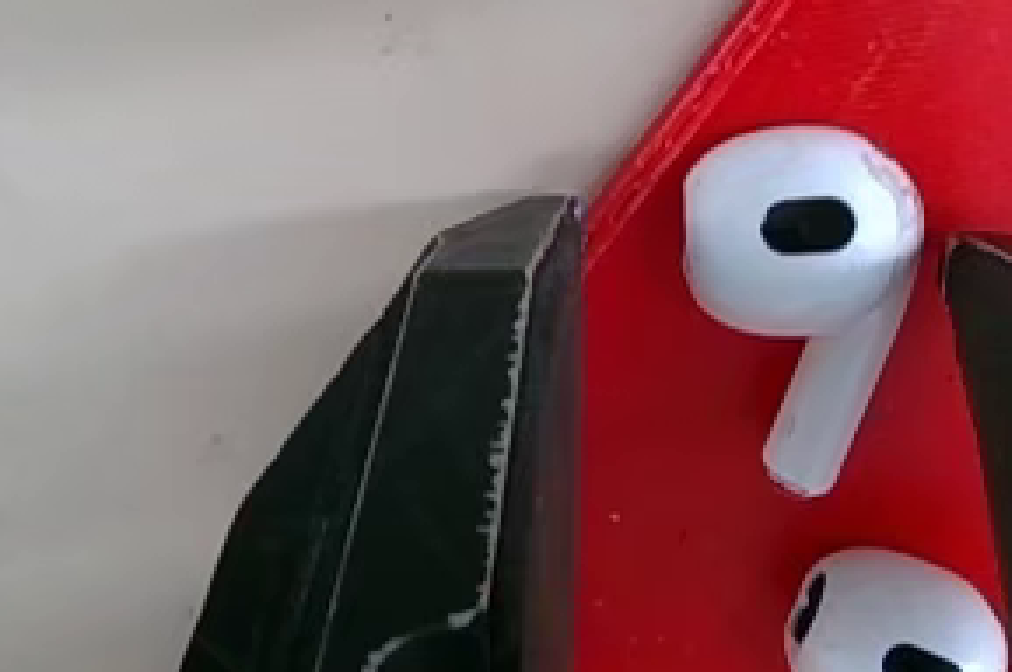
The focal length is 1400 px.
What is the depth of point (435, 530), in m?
0.064
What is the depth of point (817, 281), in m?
0.101
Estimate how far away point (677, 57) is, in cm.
10.3
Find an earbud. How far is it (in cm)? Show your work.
Position in the image: (807, 225)
Opposite edges: (705, 311), (901, 311)
Span in pixels = 901 - 705 = 196 px
Real span ~ 1.5 cm
Depth = focal length * real span / span in pixels = 1400 * 1.5 / 196 = 10.7 cm
